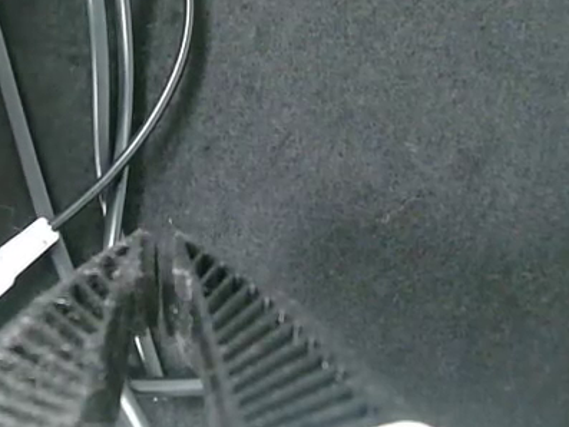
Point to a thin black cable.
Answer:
(121, 90)

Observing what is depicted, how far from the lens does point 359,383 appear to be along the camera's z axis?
9.4 centimetres

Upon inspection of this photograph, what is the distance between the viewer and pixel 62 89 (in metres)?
0.175

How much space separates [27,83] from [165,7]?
4.4 centimetres

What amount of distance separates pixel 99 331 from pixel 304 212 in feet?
0.284

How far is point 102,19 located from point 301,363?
11.2 cm

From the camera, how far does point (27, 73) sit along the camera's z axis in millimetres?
174

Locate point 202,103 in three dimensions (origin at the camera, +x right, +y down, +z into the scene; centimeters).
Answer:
(-2.2, -3.0, 17.7)

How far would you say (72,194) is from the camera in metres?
0.173

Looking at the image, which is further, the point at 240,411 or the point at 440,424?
the point at 440,424

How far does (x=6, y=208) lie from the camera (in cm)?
17.2

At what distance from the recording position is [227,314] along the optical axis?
109mm

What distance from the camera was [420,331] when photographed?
0.585 ft

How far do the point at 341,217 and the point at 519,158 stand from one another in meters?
0.050

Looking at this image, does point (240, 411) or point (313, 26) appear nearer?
point (240, 411)

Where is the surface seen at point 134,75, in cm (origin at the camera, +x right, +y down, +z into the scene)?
(-4.1, -3.8, 17.2)

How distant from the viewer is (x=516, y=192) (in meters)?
0.182
